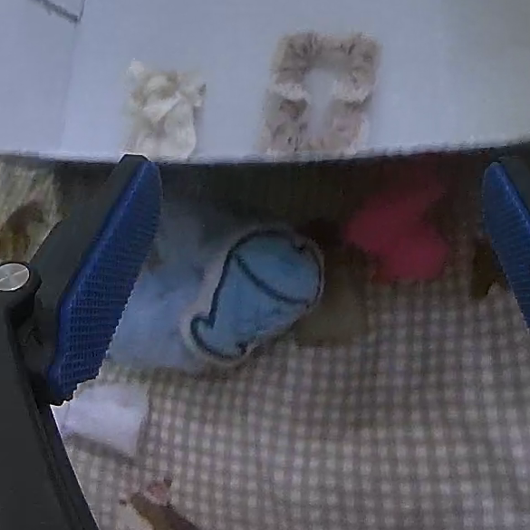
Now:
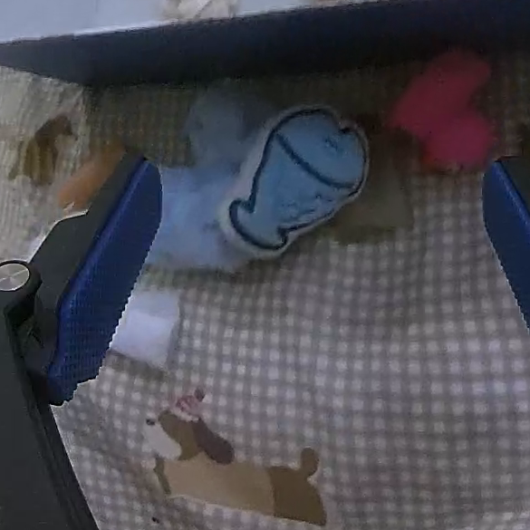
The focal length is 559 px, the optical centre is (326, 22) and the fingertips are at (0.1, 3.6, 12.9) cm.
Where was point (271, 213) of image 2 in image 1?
[230, 328]
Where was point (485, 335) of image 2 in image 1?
[432, 441]
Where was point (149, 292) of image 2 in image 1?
[120, 382]
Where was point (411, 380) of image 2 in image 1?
[364, 478]
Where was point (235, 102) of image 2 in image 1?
[195, 214]
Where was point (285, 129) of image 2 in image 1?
[243, 249]
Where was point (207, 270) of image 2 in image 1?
[173, 369]
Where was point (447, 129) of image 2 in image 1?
[400, 244]
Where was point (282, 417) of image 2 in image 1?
[244, 505]
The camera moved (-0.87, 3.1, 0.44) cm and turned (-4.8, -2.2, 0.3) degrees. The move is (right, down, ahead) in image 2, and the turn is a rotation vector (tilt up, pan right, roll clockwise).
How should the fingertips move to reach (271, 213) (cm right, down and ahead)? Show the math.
In image 1: (230, 328)
Lens distortion: too large to triangulate
Depth ≈ 19.2 cm
Right of the camera ≈ -2.0 cm
Down from the camera ≈ 6.9 cm
Offset = (right, down, depth) - fingertips = (-2.0, 6.9, 19.2) - (0.1, 3.6, 12.9) = (-2.1, 3.3, 6.3) cm
Between the fingers? no
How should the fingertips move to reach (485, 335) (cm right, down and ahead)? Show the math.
In image 1: (432, 441)
Lens distortion: too large to triangulate
Depth ≈ 16.2 cm
Right of the camera ≈ 5.4 cm
Down from the camera ≈ 10.6 cm
Offset = (right, down, depth) - fingertips = (5.4, 10.6, 16.2) - (0.1, 3.6, 12.9) = (5.3, 7.0, 3.3) cm
Between the fingers? no
